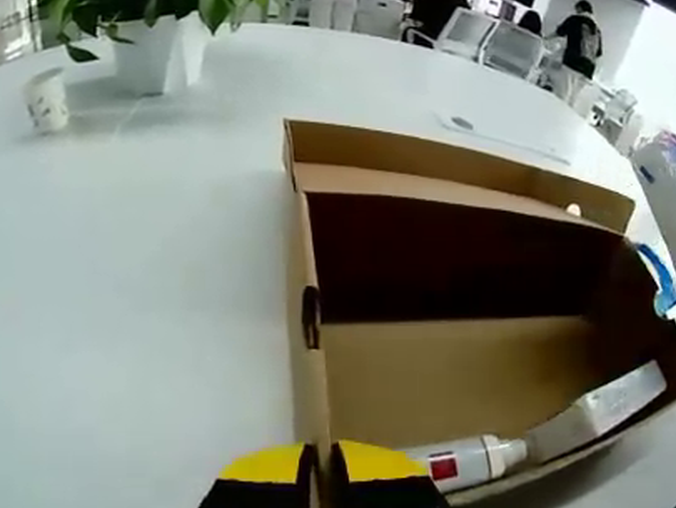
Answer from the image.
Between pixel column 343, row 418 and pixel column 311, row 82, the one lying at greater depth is pixel column 311, row 82.
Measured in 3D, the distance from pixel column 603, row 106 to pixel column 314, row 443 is 4930 millimetres.
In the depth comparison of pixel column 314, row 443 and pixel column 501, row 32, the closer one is pixel column 314, row 443.
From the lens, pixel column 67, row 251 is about 234 millimetres away.
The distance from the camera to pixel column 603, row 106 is 3182 millimetres.
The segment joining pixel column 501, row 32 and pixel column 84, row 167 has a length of 3244 millimetres.
